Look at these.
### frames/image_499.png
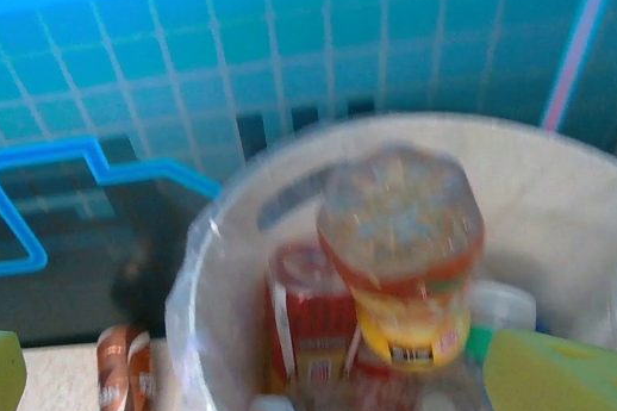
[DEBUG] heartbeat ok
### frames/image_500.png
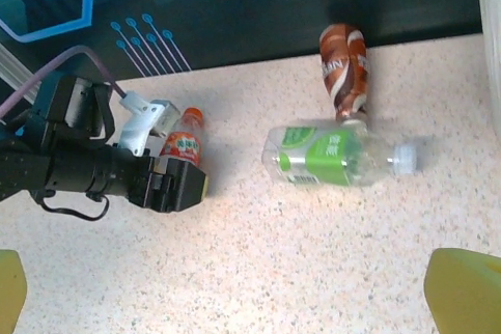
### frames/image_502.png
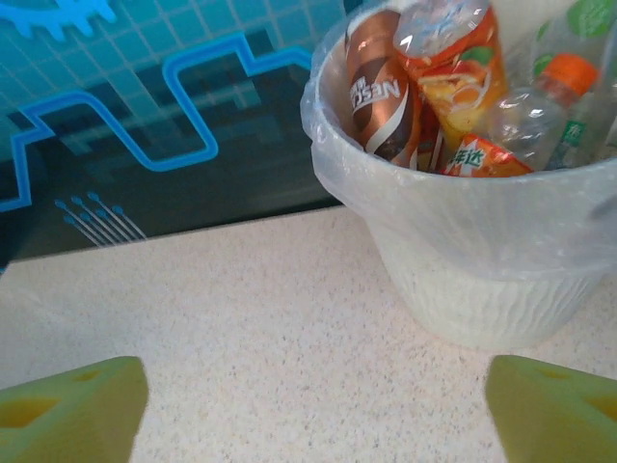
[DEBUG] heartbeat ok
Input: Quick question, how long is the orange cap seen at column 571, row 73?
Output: ~2.9 cm
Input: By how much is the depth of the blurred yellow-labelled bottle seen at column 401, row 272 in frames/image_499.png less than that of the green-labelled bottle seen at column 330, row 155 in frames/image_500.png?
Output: 25.8 cm
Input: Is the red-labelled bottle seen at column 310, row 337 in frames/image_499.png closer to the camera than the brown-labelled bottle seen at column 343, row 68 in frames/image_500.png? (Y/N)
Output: Y
